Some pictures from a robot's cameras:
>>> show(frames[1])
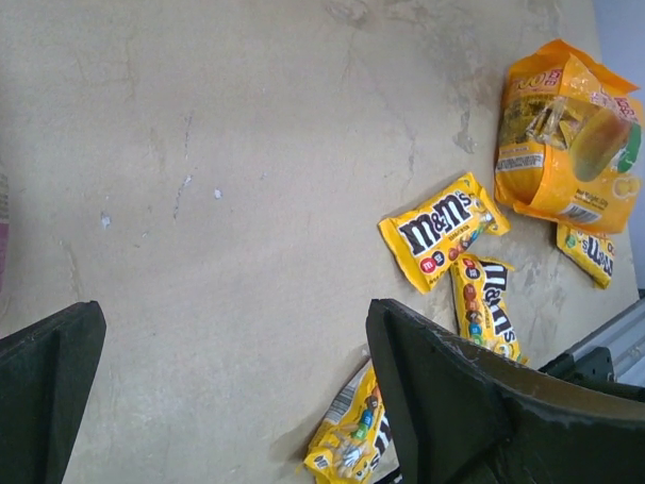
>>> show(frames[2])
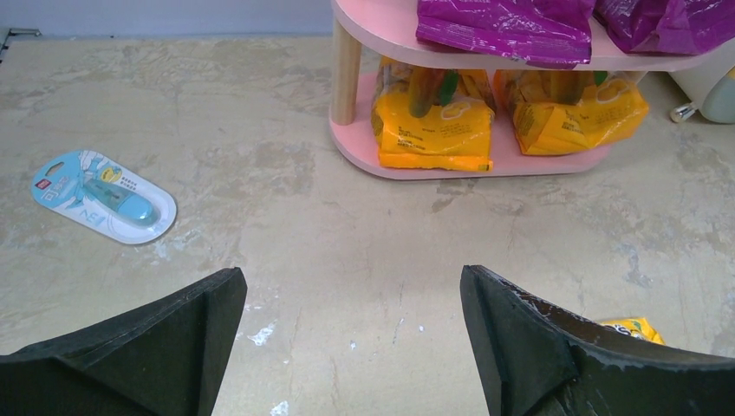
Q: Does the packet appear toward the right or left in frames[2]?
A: left
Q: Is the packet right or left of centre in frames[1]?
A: right
